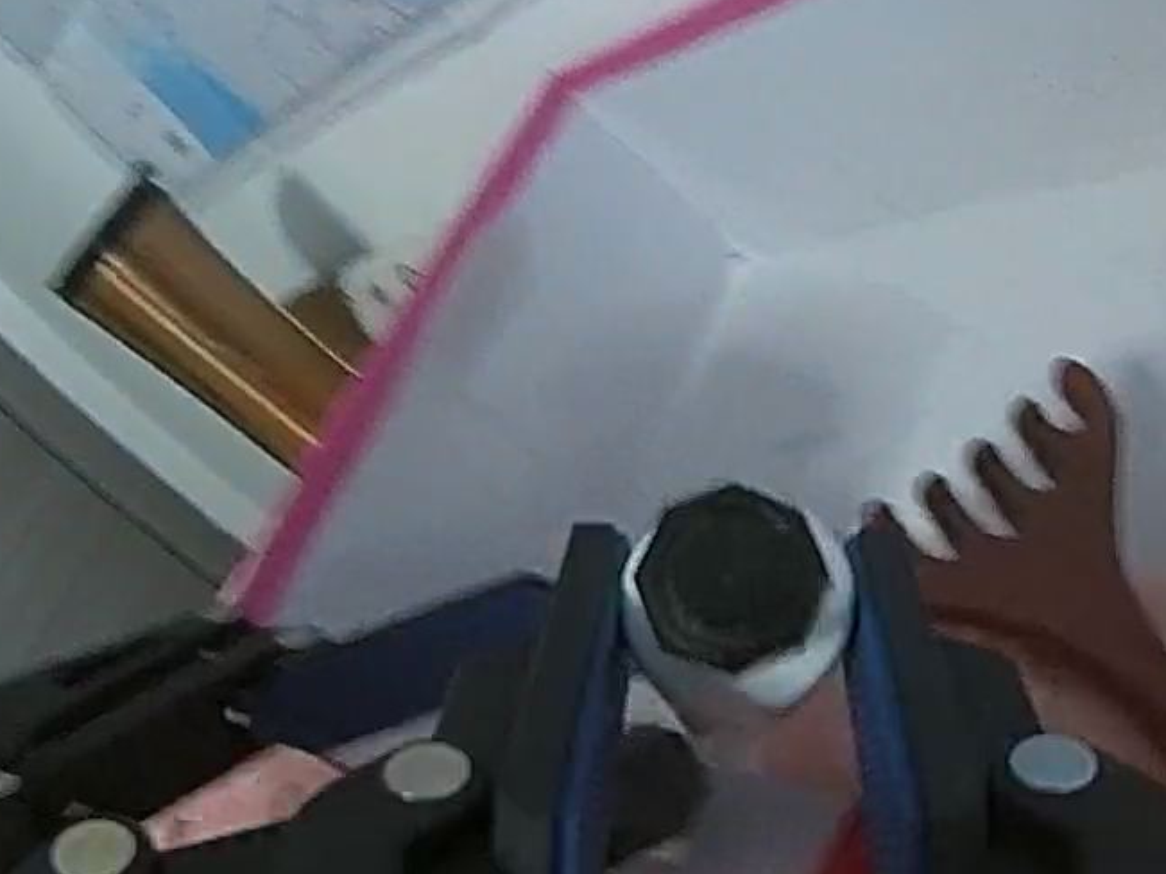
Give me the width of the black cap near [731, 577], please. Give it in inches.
Approximately 0.8 inches

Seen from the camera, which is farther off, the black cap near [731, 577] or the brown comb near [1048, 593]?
The brown comb

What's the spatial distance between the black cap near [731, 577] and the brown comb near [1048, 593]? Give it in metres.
Approximately 0.093 metres

